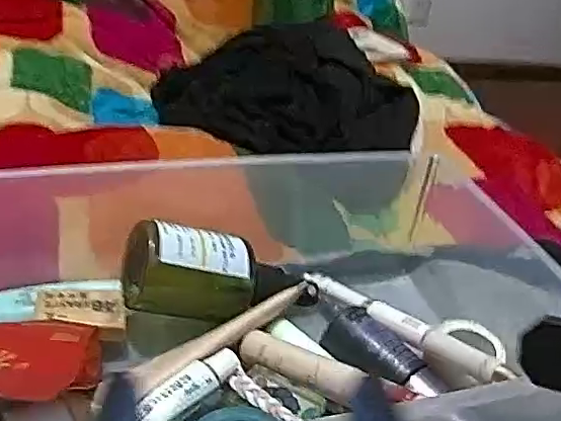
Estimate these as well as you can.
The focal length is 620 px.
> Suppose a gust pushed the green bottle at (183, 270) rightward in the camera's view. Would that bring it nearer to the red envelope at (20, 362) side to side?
no
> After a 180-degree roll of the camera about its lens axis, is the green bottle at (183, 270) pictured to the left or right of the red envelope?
left
